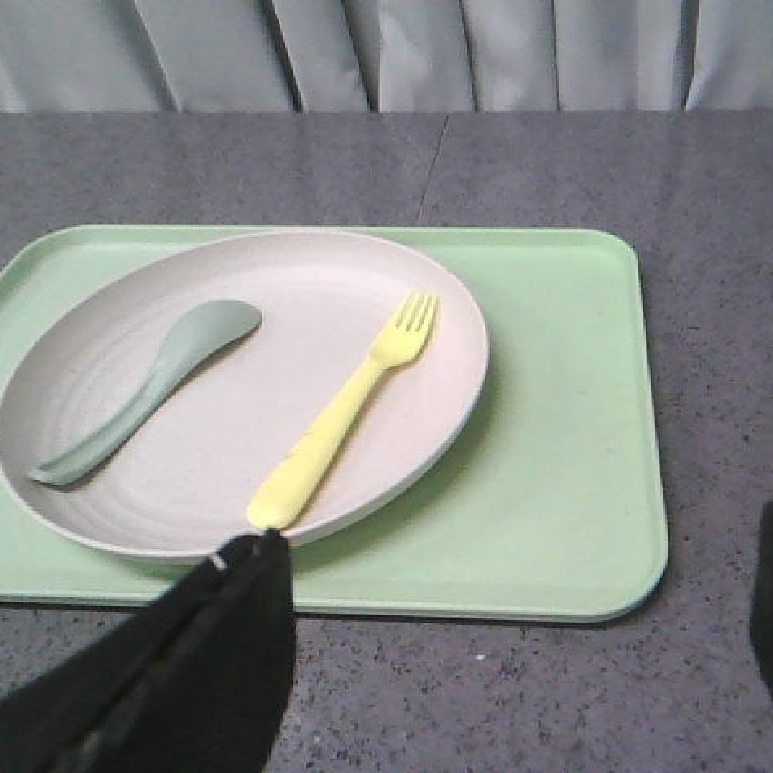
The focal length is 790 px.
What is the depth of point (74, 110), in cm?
68.3
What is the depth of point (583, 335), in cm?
42.6
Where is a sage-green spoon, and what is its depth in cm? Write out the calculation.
Location: (214, 322)
Edges: (39, 480), (242, 301)
Apparent span = √((242 - 39)² + (480 - 301)²) = 271 px
Real span ≈ 13.7 cm
Depth = focal length · real span / apparent span = 790 · 13.7 / 271 = 39.9 cm
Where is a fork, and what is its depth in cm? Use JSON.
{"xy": [279, 500], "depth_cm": 33.9}
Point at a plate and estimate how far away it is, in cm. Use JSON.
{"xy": [173, 491], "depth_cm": 35.7}
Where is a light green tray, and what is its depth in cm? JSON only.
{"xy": [537, 519], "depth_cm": 33.6}
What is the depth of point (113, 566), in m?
0.328
